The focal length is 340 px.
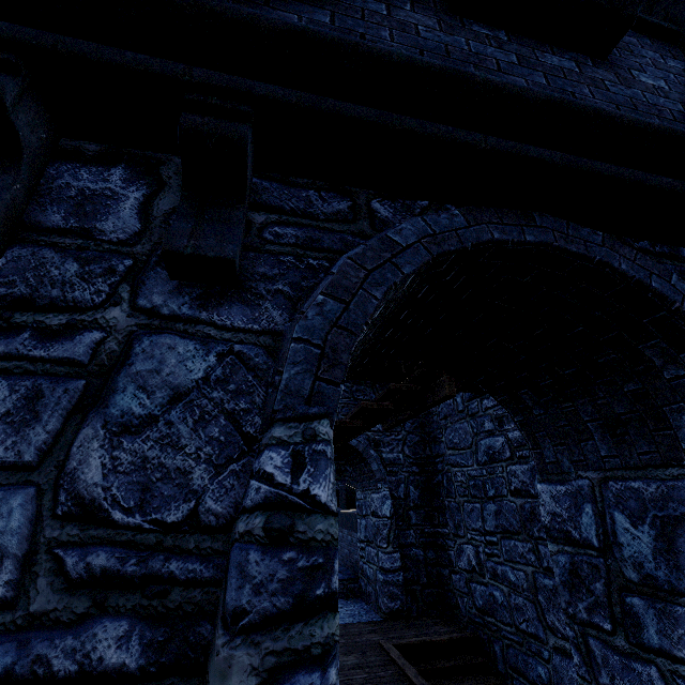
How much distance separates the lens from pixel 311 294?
1.74 meters

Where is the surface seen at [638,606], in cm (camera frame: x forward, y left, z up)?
(279, -241, -215)

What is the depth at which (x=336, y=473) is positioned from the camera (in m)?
20.4

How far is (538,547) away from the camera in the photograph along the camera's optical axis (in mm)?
5789

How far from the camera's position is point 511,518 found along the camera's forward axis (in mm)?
6473

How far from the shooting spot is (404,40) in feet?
6.94

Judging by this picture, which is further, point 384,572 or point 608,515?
point 384,572

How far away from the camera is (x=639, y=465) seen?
9.41ft

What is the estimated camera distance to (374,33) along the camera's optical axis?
206cm

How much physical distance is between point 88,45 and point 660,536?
478cm

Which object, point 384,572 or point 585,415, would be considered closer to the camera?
point 585,415

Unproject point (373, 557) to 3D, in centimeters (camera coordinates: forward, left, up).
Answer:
(895, -80, -561)

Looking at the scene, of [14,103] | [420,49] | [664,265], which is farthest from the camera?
[664,265]

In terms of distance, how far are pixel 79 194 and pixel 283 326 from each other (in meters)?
1.23

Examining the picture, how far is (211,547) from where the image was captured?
4.12ft

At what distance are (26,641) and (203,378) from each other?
96 cm

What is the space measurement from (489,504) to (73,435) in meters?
7.70

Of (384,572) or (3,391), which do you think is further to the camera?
(384,572)

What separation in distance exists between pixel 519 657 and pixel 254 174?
844 centimetres

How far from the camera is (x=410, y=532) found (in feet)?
29.3

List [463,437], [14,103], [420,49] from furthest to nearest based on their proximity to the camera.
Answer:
[463,437] → [420,49] → [14,103]

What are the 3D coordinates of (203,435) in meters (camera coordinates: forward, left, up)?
(1.40, 0.57, -0.38)

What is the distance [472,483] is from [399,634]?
11.2 feet
